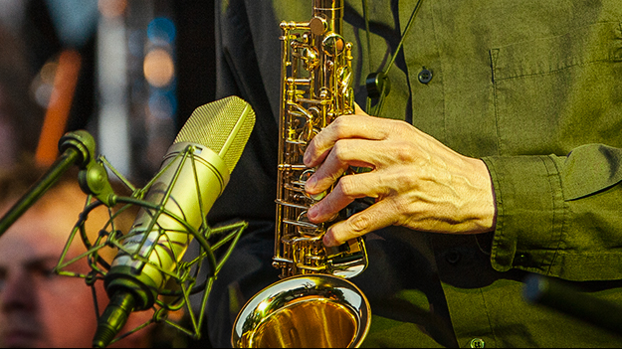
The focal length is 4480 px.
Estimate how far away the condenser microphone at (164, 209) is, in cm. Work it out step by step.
Edges: (240, 98), (93, 346)
Actual span across the line of sight ≈ 24.5 cm
Span in pixels = sqrt((240 - 93)^2 + (346 - 98)^2) = 288 px
Depth = focal length * actual span / span in pixels = 4480 * 24.5 / 288 = 381.1 cm
